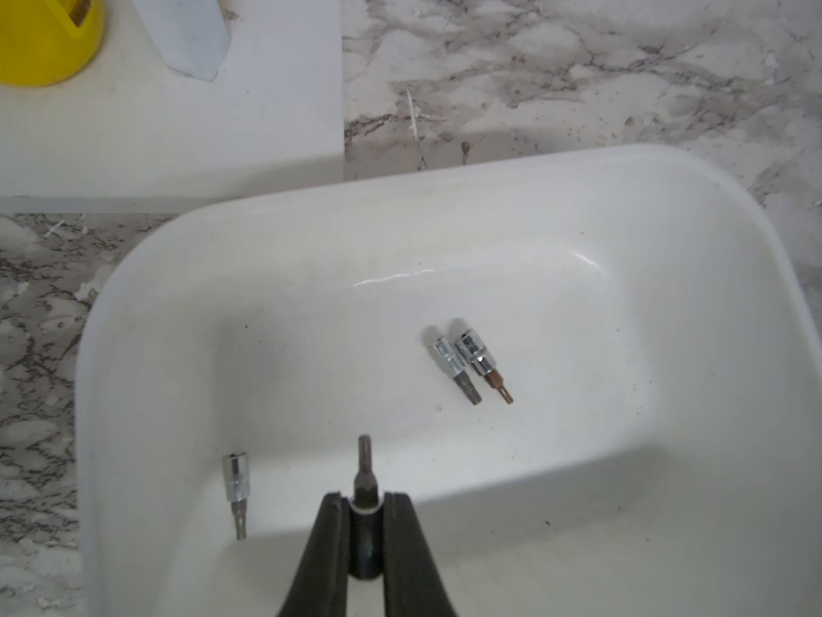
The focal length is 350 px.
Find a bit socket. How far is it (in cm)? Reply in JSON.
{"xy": [454, 367], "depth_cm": 16.5}
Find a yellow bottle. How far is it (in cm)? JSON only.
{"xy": [16, 41], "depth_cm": 14.0}
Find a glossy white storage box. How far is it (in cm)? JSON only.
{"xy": [653, 489], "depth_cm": 17.3}
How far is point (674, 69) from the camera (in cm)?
21.5
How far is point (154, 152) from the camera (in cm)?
16.4
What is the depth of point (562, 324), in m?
0.180
